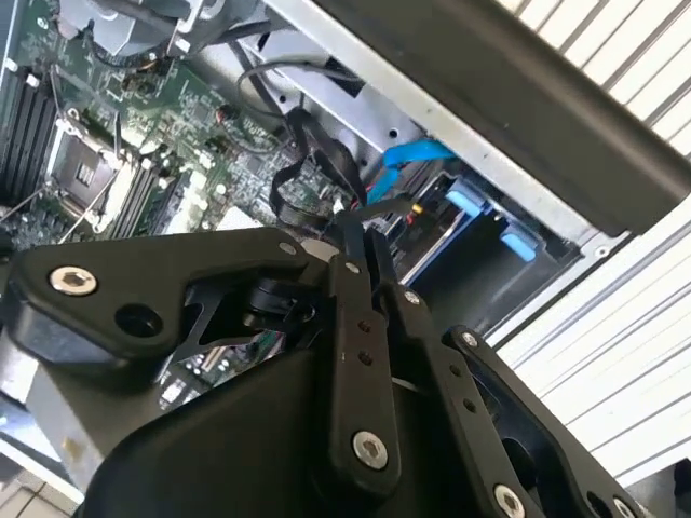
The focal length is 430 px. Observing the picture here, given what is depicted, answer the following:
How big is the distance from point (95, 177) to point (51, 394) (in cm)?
38.9

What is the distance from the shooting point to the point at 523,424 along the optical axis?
3.84 inches

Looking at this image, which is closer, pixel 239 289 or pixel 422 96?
pixel 239 289

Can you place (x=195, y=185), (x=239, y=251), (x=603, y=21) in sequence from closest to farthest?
(x=239, y=251)
(x=603, y=21)
(x=195, y=185)

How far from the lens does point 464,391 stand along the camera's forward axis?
0.09 metres

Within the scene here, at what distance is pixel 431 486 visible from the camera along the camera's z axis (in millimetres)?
71

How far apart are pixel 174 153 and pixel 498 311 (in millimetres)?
294

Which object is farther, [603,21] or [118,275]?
[603,21]

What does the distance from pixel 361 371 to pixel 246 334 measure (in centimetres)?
3.7

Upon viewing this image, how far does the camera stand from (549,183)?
0.16 metres

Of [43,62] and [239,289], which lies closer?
[239,289]

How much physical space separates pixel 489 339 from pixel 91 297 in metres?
0.17

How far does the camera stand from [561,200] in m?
0.17

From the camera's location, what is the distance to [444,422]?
0.08 metres

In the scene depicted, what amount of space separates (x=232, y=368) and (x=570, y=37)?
0.41 m

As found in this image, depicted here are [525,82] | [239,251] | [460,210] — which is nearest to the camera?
[239,251]

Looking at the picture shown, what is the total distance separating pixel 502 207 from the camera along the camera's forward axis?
0.18m

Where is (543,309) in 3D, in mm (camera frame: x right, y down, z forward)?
(88, 23, 188)

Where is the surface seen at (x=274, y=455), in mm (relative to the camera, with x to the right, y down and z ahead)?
(-11, 30, 65)

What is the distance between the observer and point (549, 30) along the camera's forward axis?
27.3 centimetres

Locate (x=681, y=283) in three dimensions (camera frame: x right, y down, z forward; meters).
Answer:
(0.259, 0.020, 0.324)

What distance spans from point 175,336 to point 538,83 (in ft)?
0.49

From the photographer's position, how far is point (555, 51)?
15.4 centimetres
